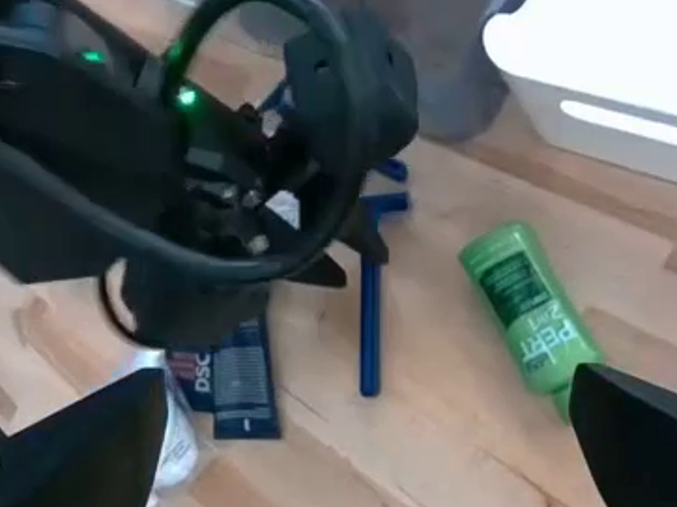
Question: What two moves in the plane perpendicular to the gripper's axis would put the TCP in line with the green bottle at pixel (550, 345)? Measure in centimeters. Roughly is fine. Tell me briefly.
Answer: The gripper should go 9 centimeters right and 6 centimeters down.

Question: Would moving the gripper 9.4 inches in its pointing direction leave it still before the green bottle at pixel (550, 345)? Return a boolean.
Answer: False

